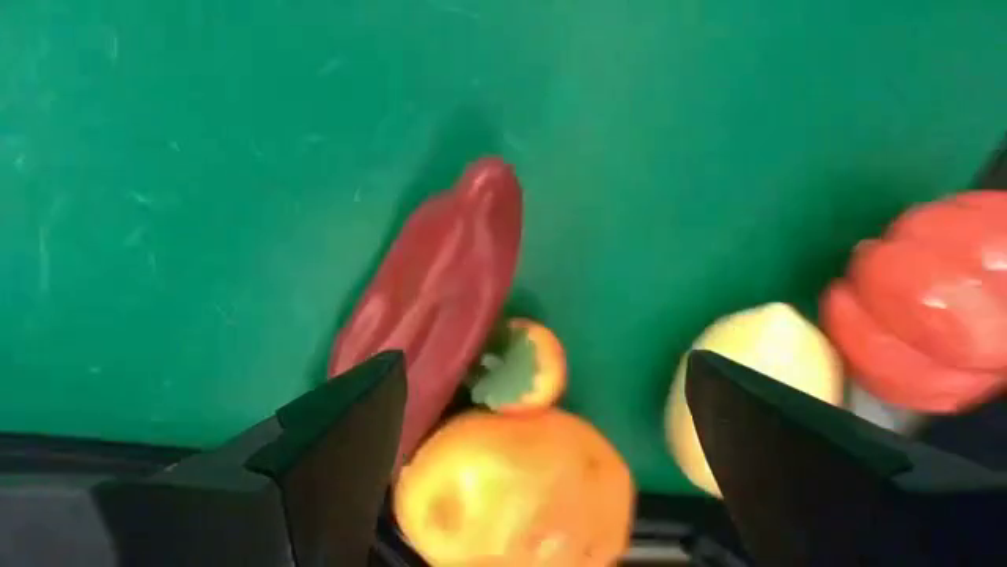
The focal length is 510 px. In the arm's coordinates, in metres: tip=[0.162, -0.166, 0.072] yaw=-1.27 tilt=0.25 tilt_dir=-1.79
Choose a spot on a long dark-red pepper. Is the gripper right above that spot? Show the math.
Long dark-red pepper: at (433, 292)
Going straight down, the gripper lands at: (506, 282)
Error right in the image ≈ -0.021 m
Error up in the image ≈ -0.002 m
Image right, in the arm's axes = (cos(yaw), sin(yaw)) = (cos(-1.27), sin(-1.27)) = (0.296, -0.955)
Image up, in the arm's axes = (-sin(yaw), cos(yaw)) = (0.955, 0.296)
Move = error right * image right + error up * image up = -0.021 * (0.296, -0.955) + (-0.002) * (0.955, 0.296) = (-0.008, 0.019) m
Target = tip + move = (0.162, -0.166) + (-0.008, 0.019) = (0.154, -0.147) m
Distance to move = sqrt((-0.008)^2 + 0.019^2) = 0.021 m
Lined up (within 0.02 m)? 0.021 >= 0.02, so no
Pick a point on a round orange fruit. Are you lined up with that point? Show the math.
Round orange fruit: at (512, 492)
Going straight down, the gripper lands at: (506, 282)
Error right in the image ≈ -0.004 m
Error up in the image ≈ -0.063 m
Image right, in the arm's axes = (cos(yaw), sin(yaw)) = (cos(-1.27), sin(-1.27)) = (0.296, -0.955)
Image up, in the arm's axes = (-sin(yaw), cos(yaw)) = (0.955, 0.296)
Move = error right * image right + error up * image up = -0.004 * (0.296, -0.955) + (-0.063) * (0.955, 0.296) = (-0.061, -0.015) m
Target = tip + move = (0.162, -0.166) + (-0.061, -0.015) = (0.101, -0.181) m
Distance to move = sqrt((-0.061)^2 + (-0.015)^2) = 0.063 m
Lined up (within 0.02 m)? 0.063 >= 0.02, so no
